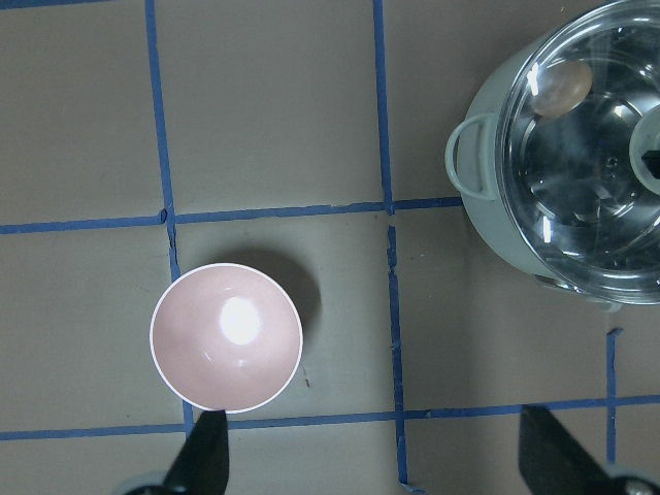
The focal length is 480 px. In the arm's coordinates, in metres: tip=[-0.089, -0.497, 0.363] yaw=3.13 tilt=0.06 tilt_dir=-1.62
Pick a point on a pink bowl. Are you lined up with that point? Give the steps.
Pink bowl: at (225, 337)
Spot straight below the gripper: (346, 284)
Offset right in the image ≈ -0.135 m
Offset up in the image ≈ -0.056 m
Image right, in the arm's axes = (cos(yaw), sin(yaw)) = (cos(3.13), sin(3.13)) = (-1.000, 0.012)
Image up, in the arm's axes = (-sin(yaw), cos(yaw)) = (-0.012, -1.000)
Move = offset right × image right + offset up × image up = -0.135 × (-1.000, 0.012) + (-0.056) × (-0.012, -1.000) = (0.136, 0.054) m
New position = tip + move = (-0.089, -0.497) + (0.136, 0.054) = (0.047, -0.443) m
Distance to move = √(0.136² + 0.054²) = 0.146 m
Lined up (within 0.02 m)? 0.146 ≥ 0.02, so no
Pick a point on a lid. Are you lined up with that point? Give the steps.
Lid: at (579, 152)
Spot straight below the gripper: (346, 284)
Offset right in the image ≈ 0.232 m
Offset up in the image ≈ 0.132 m
Image right, in the arm's axes = (cos(yaw), sin(yaw)) = (cos(3.13), sin(3.13)) = (-1.000, 0.012)
Image up, in the arm's axes = (-sin(yaw), cos(yaw)) = (-0.012, -1.000)
Move = offset right × image right + offset up × image up = 0.232 × (-1.000, 0.012) + 0.132 × (-0.012, -1.000) = (-0.234, -0.129) m
New position = tip + move = (-0.089, -0.497) + (-0.234, -0.129) = (-0.323, -0.626) m
Distance to move = √((-0.234)² + (-0.129)²) = 0.267 m
Lined up (within 0.02 m)? 0.267 ≥ 0.02, so no
